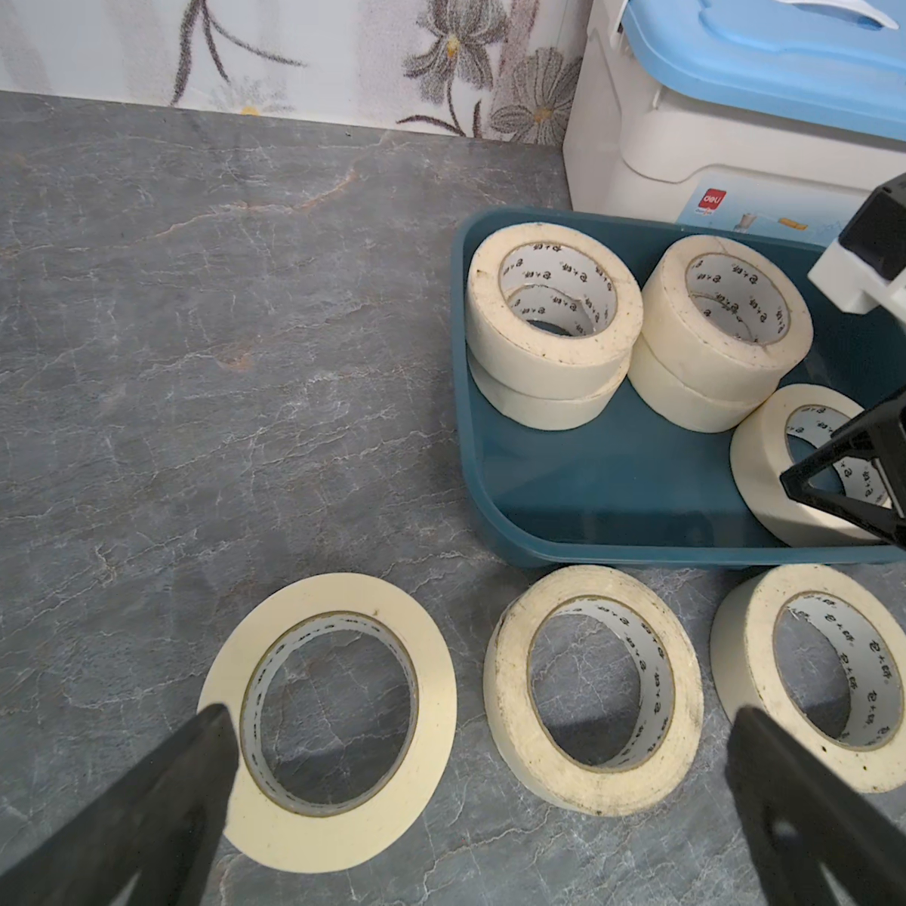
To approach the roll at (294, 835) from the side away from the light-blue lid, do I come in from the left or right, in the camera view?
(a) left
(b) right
a
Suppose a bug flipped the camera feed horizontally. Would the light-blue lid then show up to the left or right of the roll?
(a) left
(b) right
a
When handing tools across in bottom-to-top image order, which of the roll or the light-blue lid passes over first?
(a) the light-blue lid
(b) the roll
b
